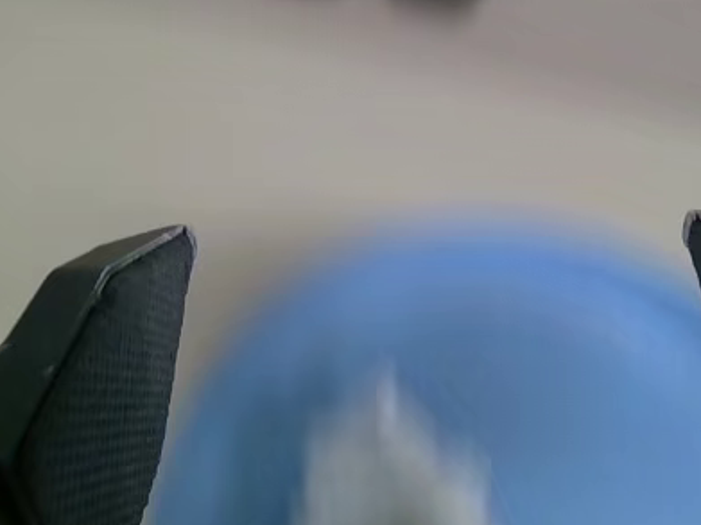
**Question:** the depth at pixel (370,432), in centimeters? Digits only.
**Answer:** 18.6

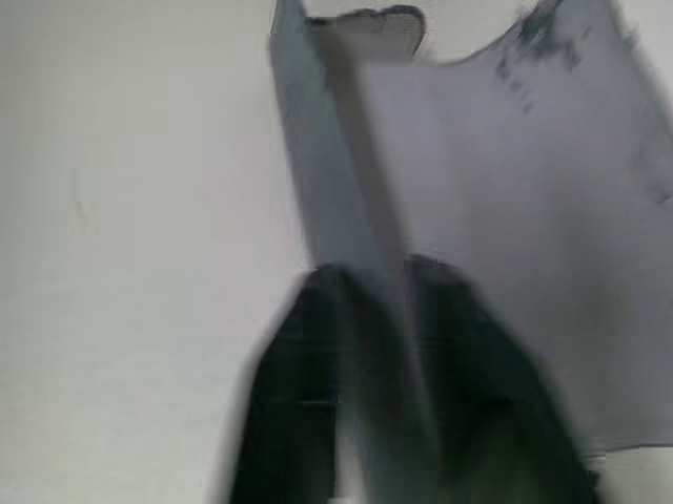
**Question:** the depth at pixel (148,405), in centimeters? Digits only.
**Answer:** 11.5

